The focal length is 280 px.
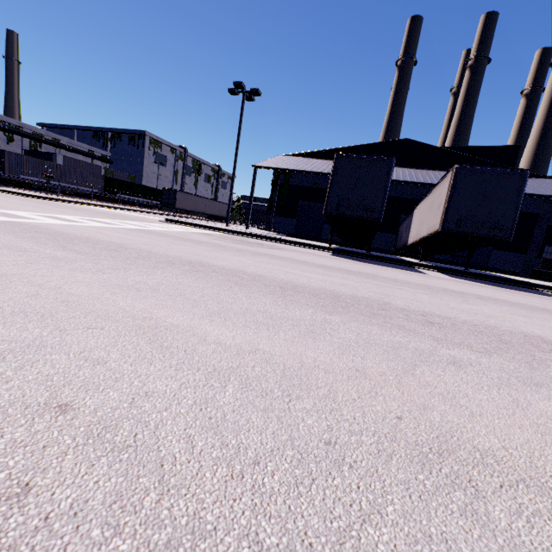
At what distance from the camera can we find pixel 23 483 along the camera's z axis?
2.59ft

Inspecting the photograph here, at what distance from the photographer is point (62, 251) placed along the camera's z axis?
396 cm

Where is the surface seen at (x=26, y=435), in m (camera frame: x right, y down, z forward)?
(-0.85, 0.54, 0.94)

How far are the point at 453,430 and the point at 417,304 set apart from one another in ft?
10.9

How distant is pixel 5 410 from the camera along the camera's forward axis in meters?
1.03

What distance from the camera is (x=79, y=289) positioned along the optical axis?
249 cm

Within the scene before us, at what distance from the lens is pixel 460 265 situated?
25.2 meters

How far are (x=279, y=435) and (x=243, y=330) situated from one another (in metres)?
1.09

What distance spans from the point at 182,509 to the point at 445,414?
136 cm

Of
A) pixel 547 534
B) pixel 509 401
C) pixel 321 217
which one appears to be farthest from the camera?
pixel 321 217

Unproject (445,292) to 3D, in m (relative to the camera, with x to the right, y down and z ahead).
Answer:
(3.88, 0.39, 6.32)

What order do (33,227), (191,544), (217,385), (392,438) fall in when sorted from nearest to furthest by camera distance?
1. (191,544)
2. (392,438)
3. (217,385)
4. (33,227)

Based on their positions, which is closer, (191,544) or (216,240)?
(191,544)

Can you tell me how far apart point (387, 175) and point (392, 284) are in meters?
7.68

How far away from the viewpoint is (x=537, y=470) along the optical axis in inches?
46.3

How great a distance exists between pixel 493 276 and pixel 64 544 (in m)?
16.1

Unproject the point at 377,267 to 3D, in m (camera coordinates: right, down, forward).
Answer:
(3.68, -0.30, 10.03)

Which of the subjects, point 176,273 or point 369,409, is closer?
point 369,409

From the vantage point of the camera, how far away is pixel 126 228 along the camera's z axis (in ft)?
30.4

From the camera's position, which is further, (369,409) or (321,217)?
(321,217)

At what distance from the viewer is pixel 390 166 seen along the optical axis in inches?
472

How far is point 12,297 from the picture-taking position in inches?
81.6

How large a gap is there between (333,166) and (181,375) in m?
12.9
